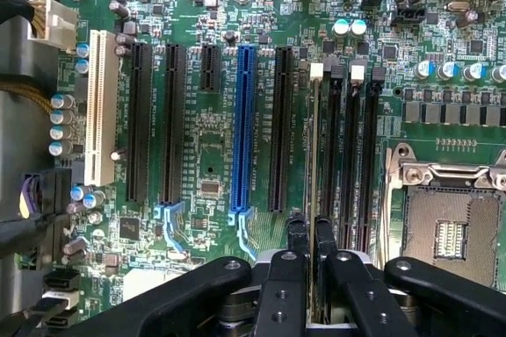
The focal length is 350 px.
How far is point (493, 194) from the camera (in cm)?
18.4
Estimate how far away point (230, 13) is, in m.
0.196
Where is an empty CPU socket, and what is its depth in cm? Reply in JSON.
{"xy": [453, 224], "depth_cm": 18.6}
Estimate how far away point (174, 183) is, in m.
0.194
